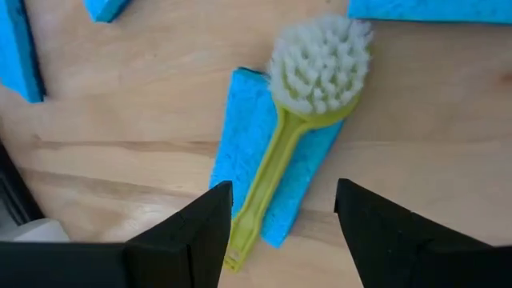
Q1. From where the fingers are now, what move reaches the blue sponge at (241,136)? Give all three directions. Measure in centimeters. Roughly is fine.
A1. left by 2, up by 1, forward by 5

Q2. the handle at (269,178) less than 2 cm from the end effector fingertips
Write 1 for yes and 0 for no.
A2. 0

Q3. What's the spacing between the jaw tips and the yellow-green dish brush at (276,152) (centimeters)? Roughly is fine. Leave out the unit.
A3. 3

